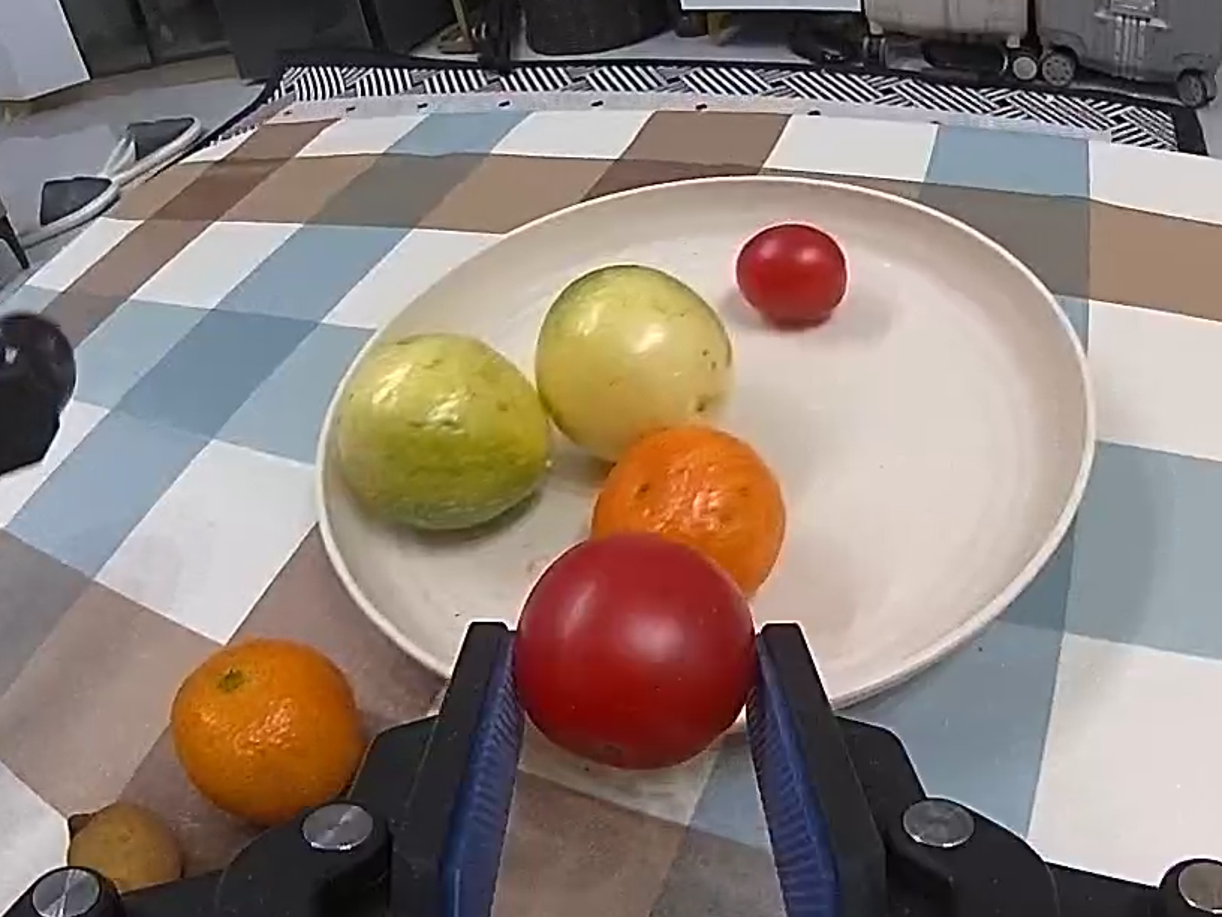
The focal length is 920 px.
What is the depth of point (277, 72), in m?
2.052
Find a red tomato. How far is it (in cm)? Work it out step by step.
Pixel: (634, 639)
Opposite edges: (601, 762), (669, 541)
Span in the image = sqrt((669 - 601)^2 + (762 - 541)^2) = 231 px
Physical span: about 2.9 cm
Depth = focal length * physical span / span in the image = 920 * 2.9 / 231 = 11.5 cm
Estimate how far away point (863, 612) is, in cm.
19.4
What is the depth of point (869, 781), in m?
0.084
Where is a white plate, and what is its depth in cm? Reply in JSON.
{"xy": [926, 429], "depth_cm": 23.0}
